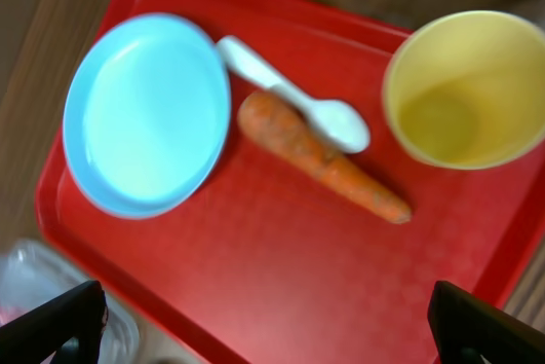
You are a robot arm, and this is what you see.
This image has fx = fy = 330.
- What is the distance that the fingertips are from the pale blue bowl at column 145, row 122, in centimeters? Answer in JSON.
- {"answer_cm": 26.8}
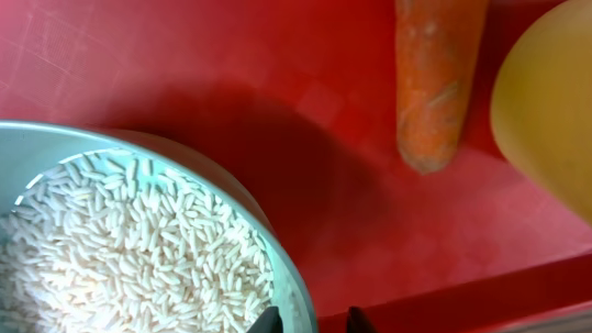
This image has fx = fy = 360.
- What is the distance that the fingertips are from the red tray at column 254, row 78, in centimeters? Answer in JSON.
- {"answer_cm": 7.4}
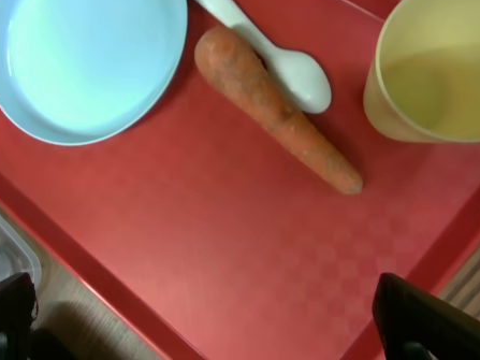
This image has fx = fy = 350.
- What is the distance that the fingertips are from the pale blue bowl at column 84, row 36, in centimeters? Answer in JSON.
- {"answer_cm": 26.8}
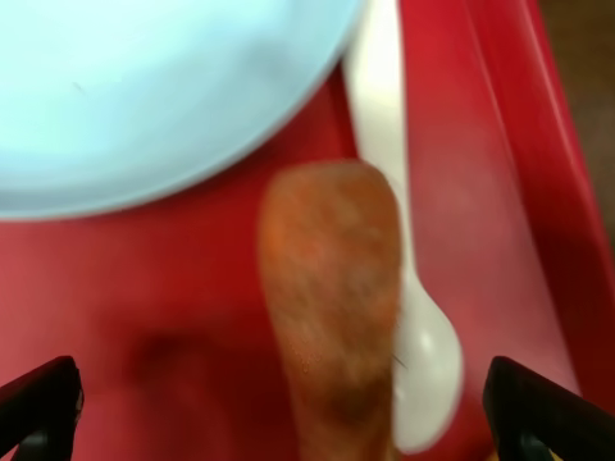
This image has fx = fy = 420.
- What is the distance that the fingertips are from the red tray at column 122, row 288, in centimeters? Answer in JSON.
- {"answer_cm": 5.5}
